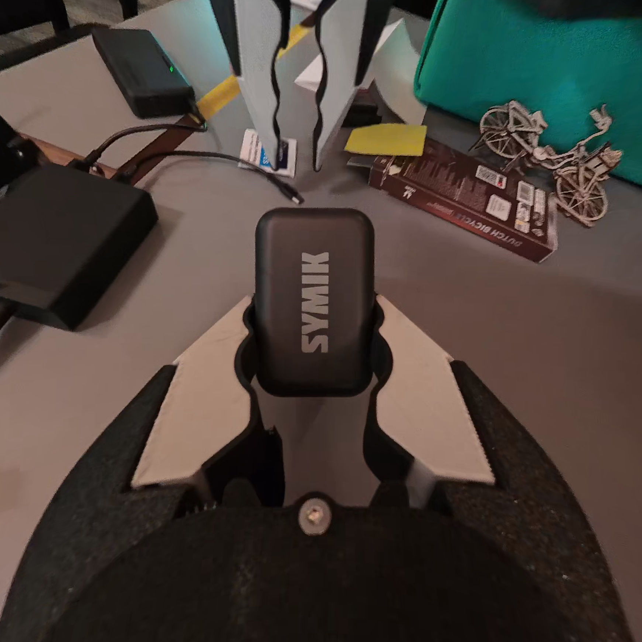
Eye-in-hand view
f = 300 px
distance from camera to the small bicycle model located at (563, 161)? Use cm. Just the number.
35.5
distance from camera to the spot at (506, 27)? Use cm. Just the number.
31.8
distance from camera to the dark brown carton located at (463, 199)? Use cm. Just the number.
28.2
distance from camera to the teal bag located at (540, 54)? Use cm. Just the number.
32.4
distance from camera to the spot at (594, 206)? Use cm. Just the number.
34.8
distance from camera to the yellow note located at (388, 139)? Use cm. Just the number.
31.0
